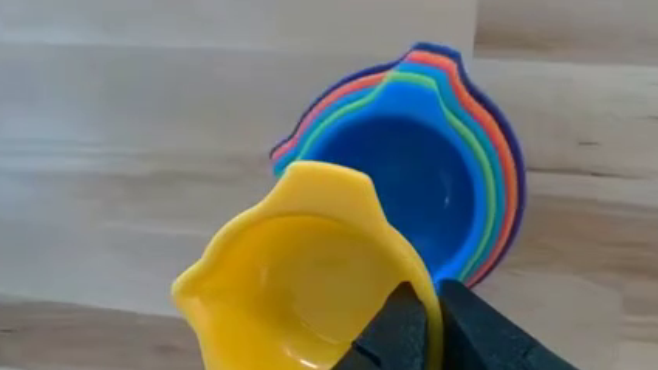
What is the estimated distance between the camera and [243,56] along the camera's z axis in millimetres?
244

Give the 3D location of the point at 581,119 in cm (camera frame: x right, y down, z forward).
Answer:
(10.7, -2.8, 20.5)

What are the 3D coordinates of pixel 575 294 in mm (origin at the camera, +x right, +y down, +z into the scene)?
(110, 49, 211)

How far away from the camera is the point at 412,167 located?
0.170 metres

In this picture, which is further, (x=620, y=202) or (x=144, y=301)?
(x=144, y=301)

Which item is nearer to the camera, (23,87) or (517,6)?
(517,6)

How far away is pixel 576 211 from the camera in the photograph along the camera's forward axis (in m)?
0.208

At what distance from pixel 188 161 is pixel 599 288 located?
202 mm

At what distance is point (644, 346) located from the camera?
0.205 metres

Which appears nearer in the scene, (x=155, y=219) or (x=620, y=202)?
(x=620, y=202)

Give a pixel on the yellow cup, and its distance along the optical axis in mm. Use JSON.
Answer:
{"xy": [293, 280], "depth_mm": 128}

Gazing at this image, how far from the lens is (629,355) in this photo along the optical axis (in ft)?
0.680

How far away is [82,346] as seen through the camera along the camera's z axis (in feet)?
0.941

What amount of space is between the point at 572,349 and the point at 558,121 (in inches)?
4.04

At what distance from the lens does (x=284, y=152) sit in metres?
0.178

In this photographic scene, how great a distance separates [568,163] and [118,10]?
0.730 feet

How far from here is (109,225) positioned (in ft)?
0.899

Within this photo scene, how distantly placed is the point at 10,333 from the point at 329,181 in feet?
0.907
